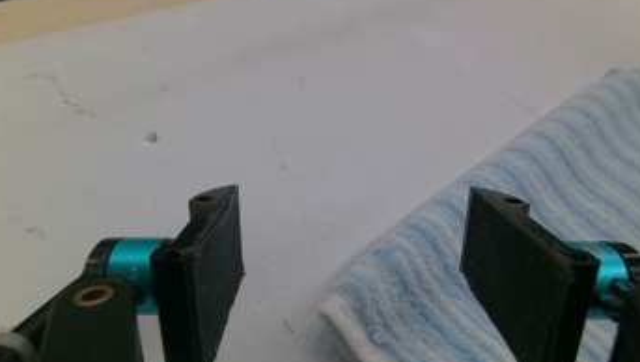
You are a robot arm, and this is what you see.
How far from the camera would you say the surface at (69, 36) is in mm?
212 millimeters
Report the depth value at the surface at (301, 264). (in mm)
152 millimeters
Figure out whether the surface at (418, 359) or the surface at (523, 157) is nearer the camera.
the surface at (418, 359)
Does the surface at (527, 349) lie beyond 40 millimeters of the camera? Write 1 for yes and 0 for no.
1
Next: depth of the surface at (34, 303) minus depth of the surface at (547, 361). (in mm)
55 millimeters
